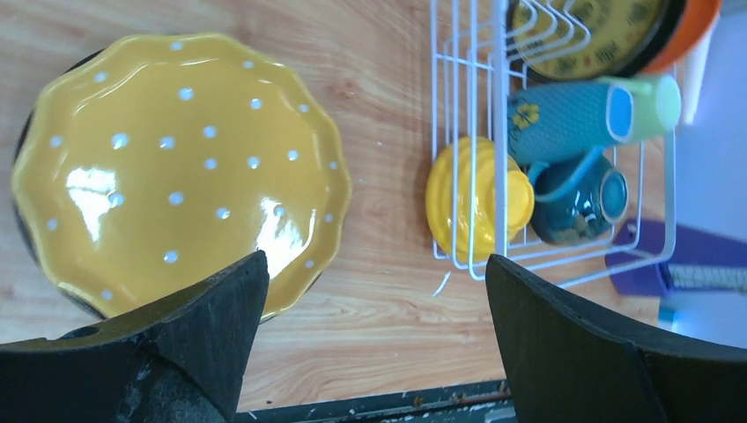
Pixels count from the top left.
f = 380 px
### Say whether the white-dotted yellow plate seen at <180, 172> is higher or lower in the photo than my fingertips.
higher

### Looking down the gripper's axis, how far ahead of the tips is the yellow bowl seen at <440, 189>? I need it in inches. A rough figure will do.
6 in

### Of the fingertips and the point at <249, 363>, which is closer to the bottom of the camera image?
the point at <249, 363>

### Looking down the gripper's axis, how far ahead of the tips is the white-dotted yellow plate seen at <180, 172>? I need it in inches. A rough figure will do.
4 in

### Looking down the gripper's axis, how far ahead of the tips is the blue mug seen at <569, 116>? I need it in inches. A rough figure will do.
8 in

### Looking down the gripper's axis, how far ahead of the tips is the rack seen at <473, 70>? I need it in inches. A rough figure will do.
10 in

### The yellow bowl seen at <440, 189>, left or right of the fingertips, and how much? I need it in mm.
right by 54 mm

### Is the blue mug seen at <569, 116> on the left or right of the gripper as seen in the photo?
right

